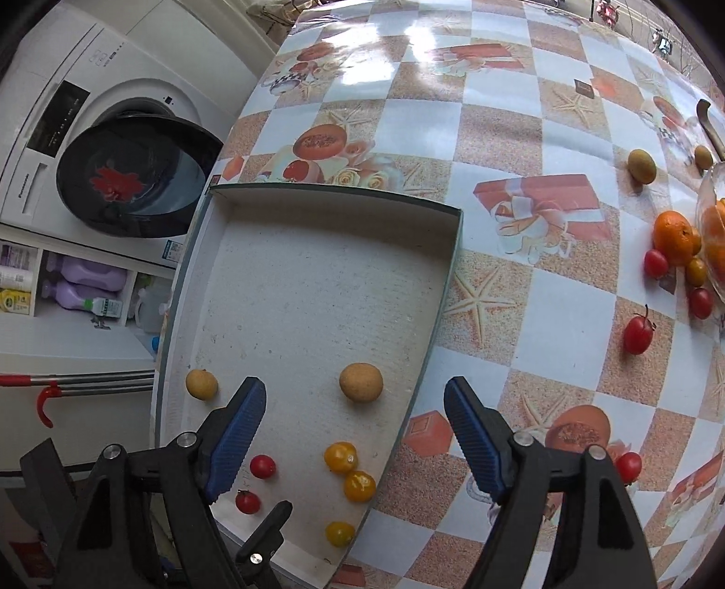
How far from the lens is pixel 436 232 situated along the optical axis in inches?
6.75

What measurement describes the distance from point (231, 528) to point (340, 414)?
6.43 inches

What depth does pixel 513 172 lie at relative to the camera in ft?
0.545

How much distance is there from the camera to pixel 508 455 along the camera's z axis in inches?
2.52

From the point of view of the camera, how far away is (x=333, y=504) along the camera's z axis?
0.552 ft

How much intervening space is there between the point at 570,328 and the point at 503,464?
123 millimetres

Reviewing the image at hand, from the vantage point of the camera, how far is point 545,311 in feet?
0.489

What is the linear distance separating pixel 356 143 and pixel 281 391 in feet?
0.667

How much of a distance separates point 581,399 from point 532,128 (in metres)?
0.196

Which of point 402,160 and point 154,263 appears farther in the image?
point 154,263

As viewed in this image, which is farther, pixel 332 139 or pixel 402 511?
pixel 332 139

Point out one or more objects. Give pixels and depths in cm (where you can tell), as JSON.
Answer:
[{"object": "glass bowl", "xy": [707, 209]}, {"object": "orange", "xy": [674, 236]}, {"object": "tan round fruit", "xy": [361, 382], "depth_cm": 15.6}, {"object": "checked tablecloth", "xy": [524, 138], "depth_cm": 16.6}]

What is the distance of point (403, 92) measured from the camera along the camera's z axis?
0.204m

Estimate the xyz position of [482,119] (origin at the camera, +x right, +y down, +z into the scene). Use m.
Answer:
(0.094, -0.137, 0.178)

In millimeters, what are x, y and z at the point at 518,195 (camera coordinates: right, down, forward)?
(105, -68, 163)

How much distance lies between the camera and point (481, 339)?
0.526 feet

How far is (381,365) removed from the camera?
175mm

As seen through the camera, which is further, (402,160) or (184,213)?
(184,213)
